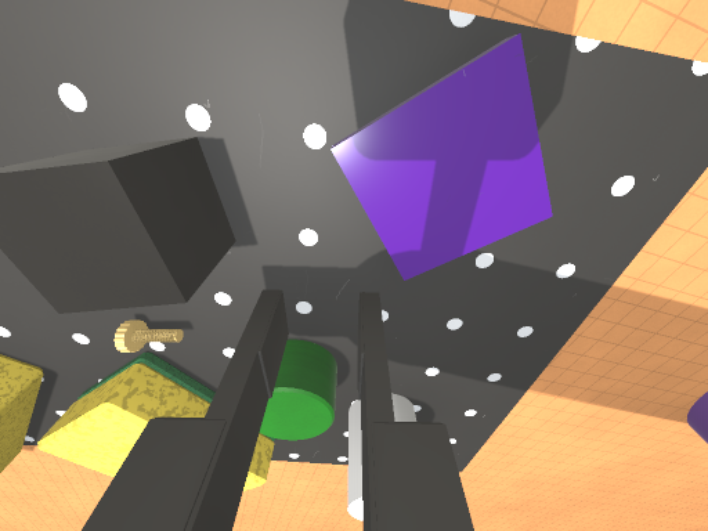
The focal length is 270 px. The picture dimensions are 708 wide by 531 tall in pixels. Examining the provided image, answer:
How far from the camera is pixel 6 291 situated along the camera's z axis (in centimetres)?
11.9

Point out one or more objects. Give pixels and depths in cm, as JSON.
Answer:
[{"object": "block", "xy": [115, 224], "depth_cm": 6.2}, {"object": "sponge", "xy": [129, 415], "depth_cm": 12.0}, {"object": "tile", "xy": [452, 163], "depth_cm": 8.4}, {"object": "cylinder", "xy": [302, 393], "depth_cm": 11.2}, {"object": "bolt", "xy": [137, 335], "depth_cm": 12.1}]

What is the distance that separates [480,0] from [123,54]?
97mm

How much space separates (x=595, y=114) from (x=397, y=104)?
6.1cm

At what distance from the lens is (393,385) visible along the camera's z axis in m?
0.15

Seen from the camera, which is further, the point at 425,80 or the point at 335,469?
the point at 335,469

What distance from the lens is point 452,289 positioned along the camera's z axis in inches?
4.70

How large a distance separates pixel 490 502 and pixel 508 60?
339mm

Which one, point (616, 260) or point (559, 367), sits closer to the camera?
point (616, 260)

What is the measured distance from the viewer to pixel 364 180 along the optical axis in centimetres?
8.7

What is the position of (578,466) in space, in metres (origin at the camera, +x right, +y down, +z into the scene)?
(0.177, 0.158, 0.214)

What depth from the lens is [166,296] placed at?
7.3 centimetres

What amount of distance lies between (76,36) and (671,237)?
209 mm

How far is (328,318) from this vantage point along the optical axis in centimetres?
12.8

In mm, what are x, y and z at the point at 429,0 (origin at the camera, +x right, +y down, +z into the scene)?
(20, -69, 71)

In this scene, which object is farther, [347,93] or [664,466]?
[664,466]

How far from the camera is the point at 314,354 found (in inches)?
5.11

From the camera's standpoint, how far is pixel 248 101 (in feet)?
0.27
